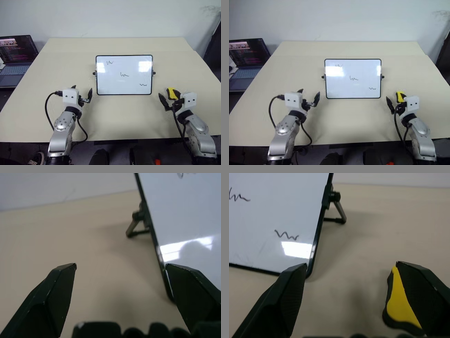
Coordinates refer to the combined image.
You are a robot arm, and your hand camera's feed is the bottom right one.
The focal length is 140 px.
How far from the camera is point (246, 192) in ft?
0.68

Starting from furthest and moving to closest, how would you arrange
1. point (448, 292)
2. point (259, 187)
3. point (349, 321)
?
1. point (259, 187)
2. point (349, 321)
3. point (448, 292)

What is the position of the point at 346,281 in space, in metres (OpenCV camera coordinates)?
(0.011, 0.035, 0.183)

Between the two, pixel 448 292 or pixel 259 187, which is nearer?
pixel 448 292

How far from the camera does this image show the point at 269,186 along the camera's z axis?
201 mm

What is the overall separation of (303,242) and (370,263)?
0.10m

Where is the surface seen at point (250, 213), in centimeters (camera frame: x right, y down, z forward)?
(-12.8, -6.2, 19.9)

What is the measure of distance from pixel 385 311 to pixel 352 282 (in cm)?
5.3

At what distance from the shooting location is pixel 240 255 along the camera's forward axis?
7.44 inches

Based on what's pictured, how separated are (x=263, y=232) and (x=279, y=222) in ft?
0.09

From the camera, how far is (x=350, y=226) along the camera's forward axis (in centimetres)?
25.4

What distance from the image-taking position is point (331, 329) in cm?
14.0

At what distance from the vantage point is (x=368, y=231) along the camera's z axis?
0.794ft

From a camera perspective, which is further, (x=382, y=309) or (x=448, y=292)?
(x=382, y=309)

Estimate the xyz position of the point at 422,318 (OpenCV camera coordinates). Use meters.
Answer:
(0.046, 0.035, 0.074)

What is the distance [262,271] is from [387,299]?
0.16 meters

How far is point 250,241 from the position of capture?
190mm

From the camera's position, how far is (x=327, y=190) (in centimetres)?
18.3

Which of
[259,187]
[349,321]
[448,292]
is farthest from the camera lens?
[259,187]

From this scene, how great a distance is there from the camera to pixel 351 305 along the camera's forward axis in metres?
0.16

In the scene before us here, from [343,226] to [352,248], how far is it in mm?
56

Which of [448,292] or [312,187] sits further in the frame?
[312,187]

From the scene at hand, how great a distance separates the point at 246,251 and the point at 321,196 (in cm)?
12.9
